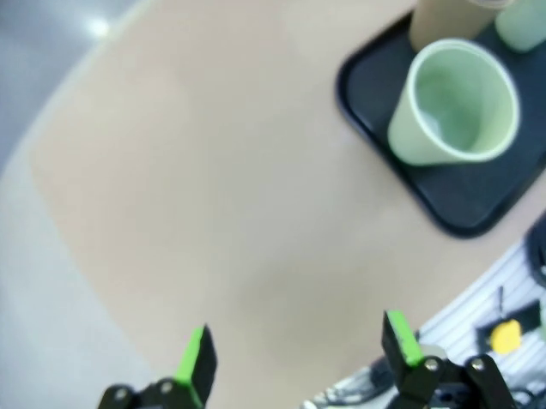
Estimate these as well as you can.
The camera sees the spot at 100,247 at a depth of 16.5in.
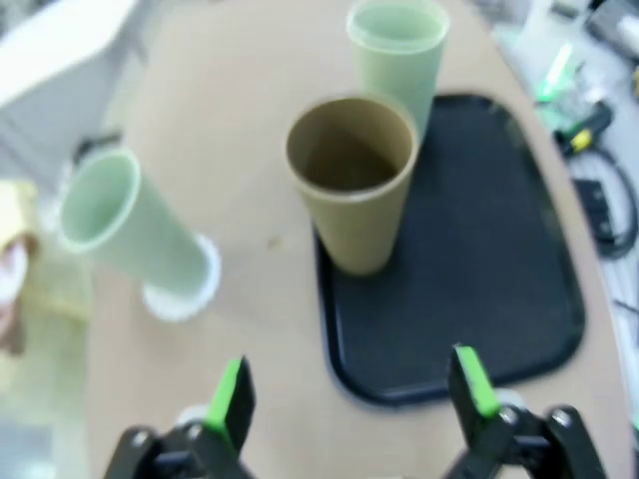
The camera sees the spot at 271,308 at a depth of 14.1in.
